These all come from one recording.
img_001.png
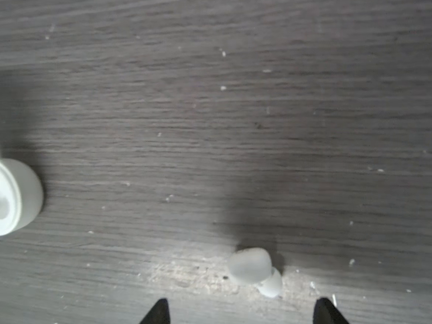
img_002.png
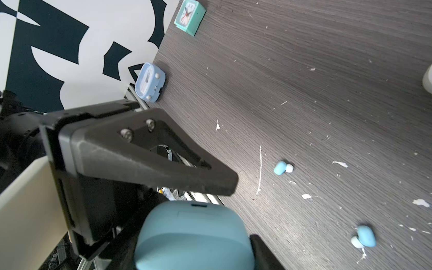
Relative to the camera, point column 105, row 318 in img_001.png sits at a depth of 155mm.
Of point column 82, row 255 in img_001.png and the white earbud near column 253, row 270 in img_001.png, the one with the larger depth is point column 82, row 255 in img_001.png.
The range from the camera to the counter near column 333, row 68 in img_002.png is 273mm.
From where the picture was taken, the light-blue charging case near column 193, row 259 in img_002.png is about 75mm away.
